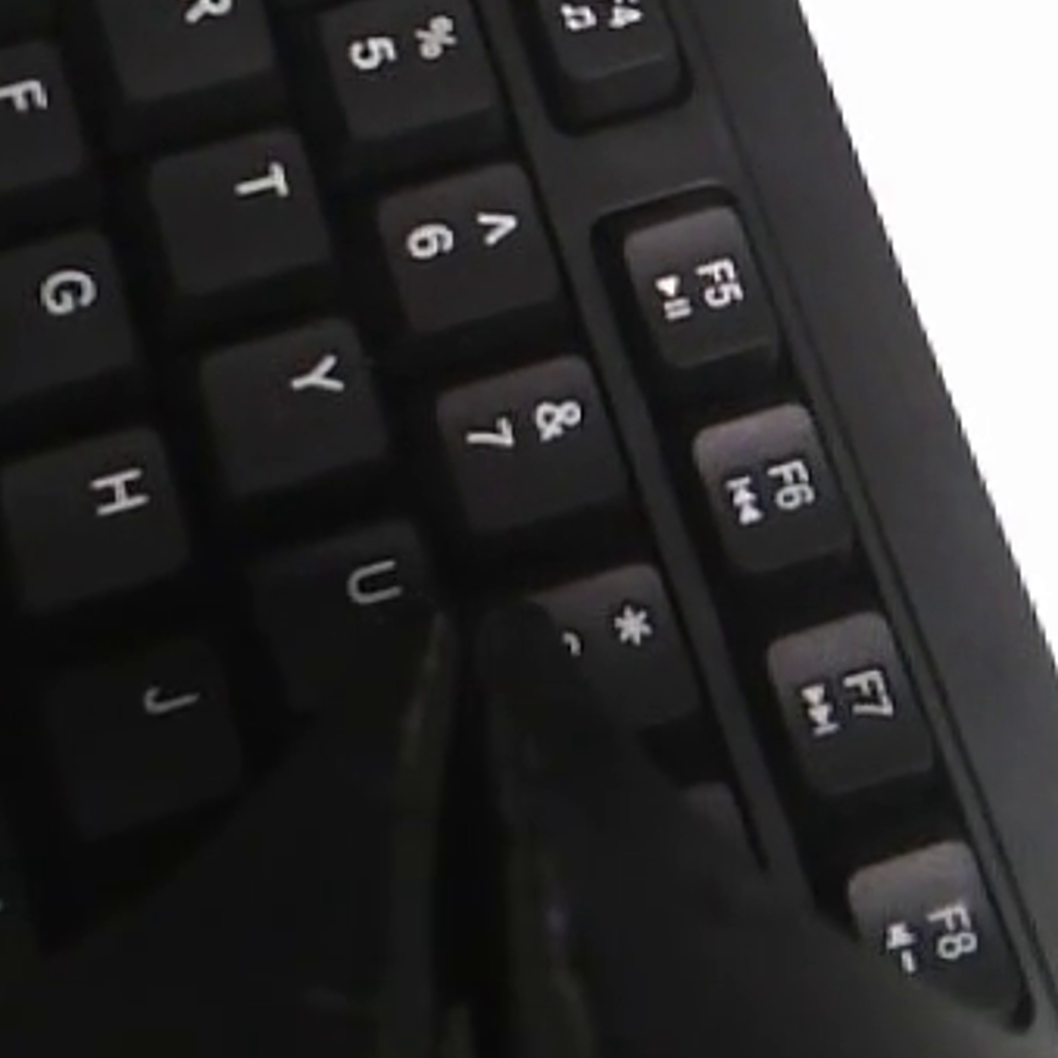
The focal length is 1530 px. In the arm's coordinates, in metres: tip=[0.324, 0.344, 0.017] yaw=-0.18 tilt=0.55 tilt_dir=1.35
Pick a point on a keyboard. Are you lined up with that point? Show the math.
Keyboard: pixel (76, 151)
Where the gripper would land: (456, 790)
Offset right in the picture ≈ -0.036 m
Offset up in the picture ≈ 0.056 m
Picture right, in the arm's axes = (cos(yaw), sin(yaw)) = (cos(-0.18), sin(-0.18)) = (0.984, -0.179)
Picture up, in the arm's axes = (-sin(yaw), cos(yaw)) = (0.179, 0.984)
Move = offset right × picture right + offset up × picture up = -0.036 × (0.984, -0.179) + 0.056 × (0.179, 0.984) = (-0.025, 0.062) m
New position = tip + move = (0.324, 0.344) + (-0.025, 0.062) = (0.299, 0.406) m
Length of the move = √((-0.025)² + 0.062²) = 0.067 m
Lined up (within 0.02 m)? 0.067 ≥ 0.02, so no
